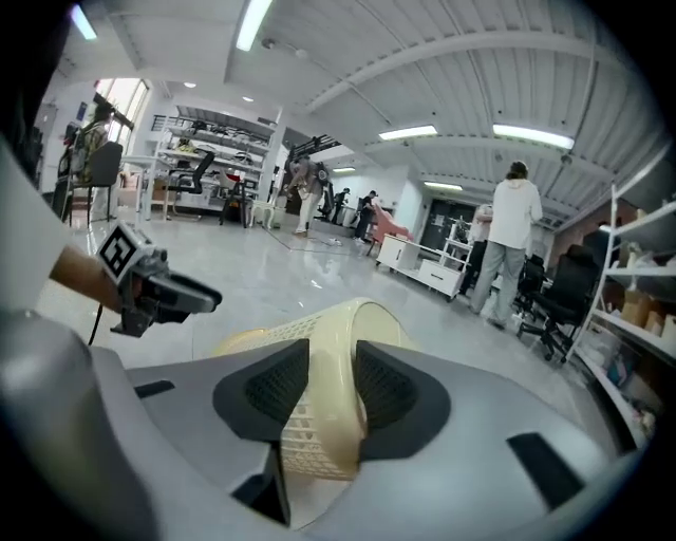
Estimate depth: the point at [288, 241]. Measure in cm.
approximately 203.8 centimetres
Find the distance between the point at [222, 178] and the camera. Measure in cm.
approximately 177.6 centimetres
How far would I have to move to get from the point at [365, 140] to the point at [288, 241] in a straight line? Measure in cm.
approximately 387.4 centimetres
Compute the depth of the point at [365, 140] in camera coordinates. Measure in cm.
approximately 374.4 centimetres
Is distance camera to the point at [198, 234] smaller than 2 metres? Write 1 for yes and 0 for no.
1
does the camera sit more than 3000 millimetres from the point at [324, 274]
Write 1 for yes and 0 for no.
0
